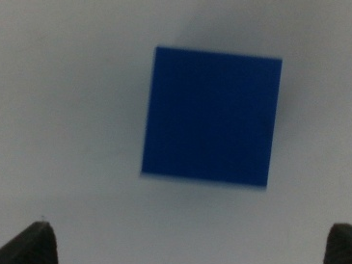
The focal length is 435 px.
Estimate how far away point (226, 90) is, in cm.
16.6
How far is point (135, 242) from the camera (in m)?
0.219
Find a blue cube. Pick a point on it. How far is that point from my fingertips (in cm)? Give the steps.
Where the fingertips would meet: pixel (185, 262), depth ~ 11.9 cm
Blue cube: pixel (211, 117), depth ~ 16.6 cm
Ahead = object depth - fingertip depth = 16.6 - 11.9 = 4.7 cm
Right of the fingertips ~ 1.3 cm
Down from the fingertips ~ -4.3 cm
Distance = sqrt(ahead**2 + right**2 + down**2) = sqrt(4.7**2 + 1.3**2 + (-4.3)**2) = 6.5 cm
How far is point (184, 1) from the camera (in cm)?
21.5
